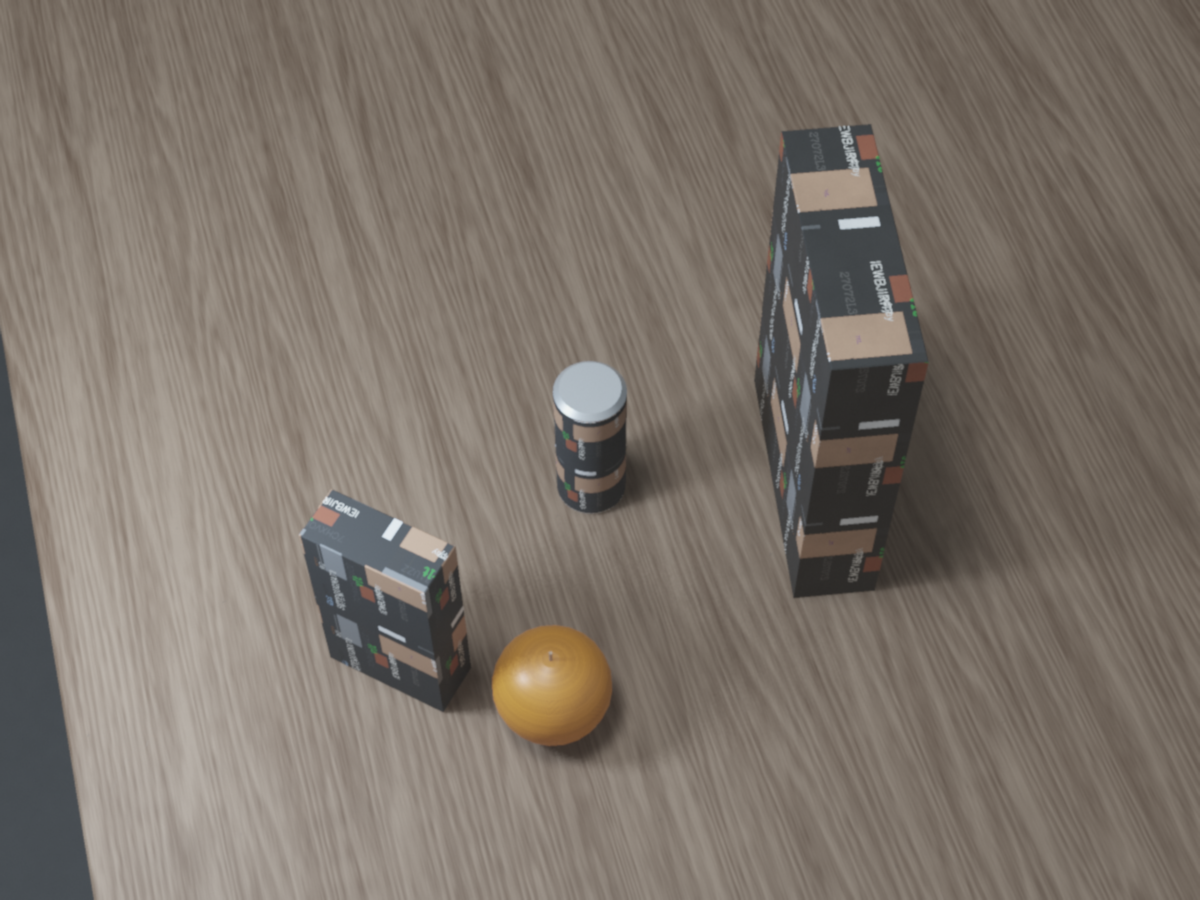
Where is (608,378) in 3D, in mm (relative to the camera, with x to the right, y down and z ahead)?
(6, -51, 1399)

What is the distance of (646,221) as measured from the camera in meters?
1.653

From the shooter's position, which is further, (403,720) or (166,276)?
(166,276)

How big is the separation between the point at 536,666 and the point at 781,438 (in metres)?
0.259

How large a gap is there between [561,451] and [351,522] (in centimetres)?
20.9

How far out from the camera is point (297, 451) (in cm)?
152.6

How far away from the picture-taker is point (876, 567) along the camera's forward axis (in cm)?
142.6

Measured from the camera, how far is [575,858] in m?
1.342

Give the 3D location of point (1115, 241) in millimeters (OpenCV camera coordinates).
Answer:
(434, -175, 1639)

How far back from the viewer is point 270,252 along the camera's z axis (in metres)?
1.635

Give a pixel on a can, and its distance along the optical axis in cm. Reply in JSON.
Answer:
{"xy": [590, 436], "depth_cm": 140.0}

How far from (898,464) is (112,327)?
2.204 feet

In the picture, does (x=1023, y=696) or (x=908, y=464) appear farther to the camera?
(x=908, y=464)

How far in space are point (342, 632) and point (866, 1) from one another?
808mm

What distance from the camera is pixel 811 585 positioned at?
143.8 centimetres

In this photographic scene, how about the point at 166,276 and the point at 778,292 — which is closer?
the point at 778,292

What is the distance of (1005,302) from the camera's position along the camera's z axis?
1.604m

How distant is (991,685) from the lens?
4.637 ft
